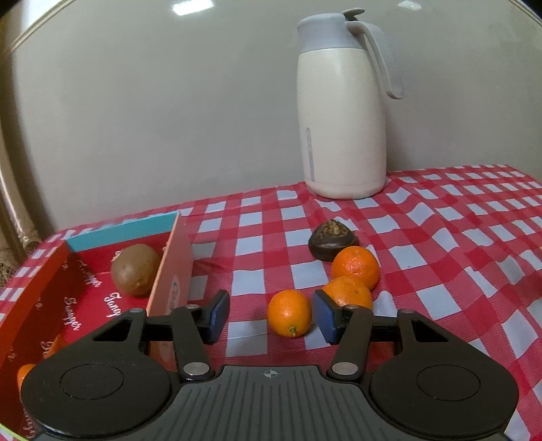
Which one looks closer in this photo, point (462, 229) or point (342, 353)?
point (342, 353)

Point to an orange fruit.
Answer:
(24, 372)

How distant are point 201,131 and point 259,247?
25.3cm

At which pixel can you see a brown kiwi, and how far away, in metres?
[136,270], 0.200 metres

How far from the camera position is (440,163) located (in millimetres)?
429

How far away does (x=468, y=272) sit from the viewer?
166 millimetres

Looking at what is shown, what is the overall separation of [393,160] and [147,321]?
477 mm

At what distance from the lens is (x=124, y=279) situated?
0.643 ft

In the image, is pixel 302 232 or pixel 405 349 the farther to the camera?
pixel 302 232

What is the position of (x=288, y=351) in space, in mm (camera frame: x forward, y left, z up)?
(154, -12, -77)

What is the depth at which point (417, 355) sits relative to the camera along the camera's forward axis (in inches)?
2.37

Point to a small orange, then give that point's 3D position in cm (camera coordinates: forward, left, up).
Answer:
(290, 313), at (15.4, -1.3, -4.9)

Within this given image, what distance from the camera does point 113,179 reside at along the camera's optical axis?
42.7 centimetres

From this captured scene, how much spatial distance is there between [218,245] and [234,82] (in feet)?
0.89

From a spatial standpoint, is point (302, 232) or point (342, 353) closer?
point (342, 353)

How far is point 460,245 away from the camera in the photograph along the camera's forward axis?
0.674ft

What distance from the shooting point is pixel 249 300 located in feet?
0.66

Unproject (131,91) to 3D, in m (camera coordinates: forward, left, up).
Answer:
(0.348, 0.247, 0.254)

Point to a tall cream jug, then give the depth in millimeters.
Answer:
[342, 112], 271 millimeters

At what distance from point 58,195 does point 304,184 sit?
1.792 ft

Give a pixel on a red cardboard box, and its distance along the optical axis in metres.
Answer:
[171, 268], 0.179 metres

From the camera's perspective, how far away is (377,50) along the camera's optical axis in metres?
0.20
